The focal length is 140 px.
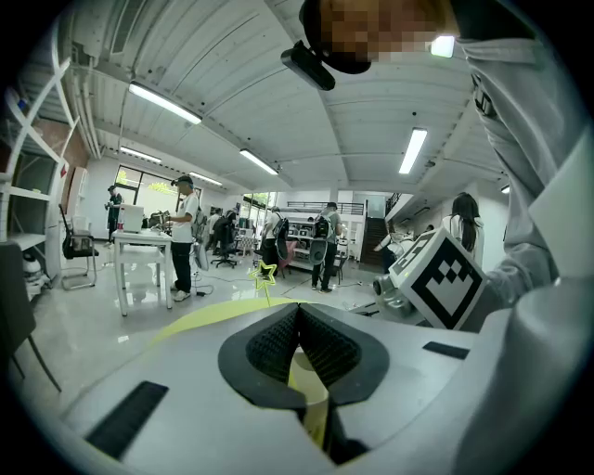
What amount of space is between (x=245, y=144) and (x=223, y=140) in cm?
57.5

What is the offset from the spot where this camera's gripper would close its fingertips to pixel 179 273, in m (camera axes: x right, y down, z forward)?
(-1.625, 0.460, 1.448)

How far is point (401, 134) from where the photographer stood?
5.908 feet

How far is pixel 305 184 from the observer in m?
4.611

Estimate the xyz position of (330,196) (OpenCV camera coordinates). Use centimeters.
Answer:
(106.1, -126.3, 427.7)

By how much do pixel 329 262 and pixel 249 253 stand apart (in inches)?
140.20

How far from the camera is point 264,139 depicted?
105.07 inches

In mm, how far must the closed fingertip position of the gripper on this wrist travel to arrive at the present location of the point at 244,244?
4749

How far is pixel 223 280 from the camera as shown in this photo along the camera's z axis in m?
2.531

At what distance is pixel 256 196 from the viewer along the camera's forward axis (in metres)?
5.283

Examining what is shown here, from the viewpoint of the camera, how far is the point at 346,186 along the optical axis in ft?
13.484

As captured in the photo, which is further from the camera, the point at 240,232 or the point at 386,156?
the point at 240,232

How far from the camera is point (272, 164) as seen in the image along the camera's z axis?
3.710 meters

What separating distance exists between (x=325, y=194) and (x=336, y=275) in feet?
9.433

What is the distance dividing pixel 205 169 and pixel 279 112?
3214 mm

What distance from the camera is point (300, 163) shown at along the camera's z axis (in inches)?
139.67

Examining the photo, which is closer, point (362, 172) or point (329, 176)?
point (362, 172)

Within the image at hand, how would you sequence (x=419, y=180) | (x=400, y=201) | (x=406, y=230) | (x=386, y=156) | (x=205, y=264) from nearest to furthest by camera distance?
(x=205, y=264) → (x=386, y=156) → (x=419, y=180) → (x=400, y=201) → (x=406, y=230)

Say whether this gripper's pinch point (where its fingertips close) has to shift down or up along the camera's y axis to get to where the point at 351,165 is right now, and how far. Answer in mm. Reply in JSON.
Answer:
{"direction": "up", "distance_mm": 1890}

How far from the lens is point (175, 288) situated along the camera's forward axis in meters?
1.612

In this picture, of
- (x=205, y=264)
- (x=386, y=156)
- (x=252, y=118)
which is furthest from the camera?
(x=386, y=156)

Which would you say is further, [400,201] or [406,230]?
[406,230]

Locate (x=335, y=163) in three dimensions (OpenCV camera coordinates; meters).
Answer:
(0.979, -1.858, 3.295)

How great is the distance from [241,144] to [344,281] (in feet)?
14.069

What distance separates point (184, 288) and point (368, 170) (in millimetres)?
4654

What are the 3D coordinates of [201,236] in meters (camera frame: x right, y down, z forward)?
(-1.280, 0.002, 1.667)

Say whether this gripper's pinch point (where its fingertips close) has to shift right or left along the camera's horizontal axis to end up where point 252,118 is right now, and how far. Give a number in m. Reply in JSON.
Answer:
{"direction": "left", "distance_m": 0.809}
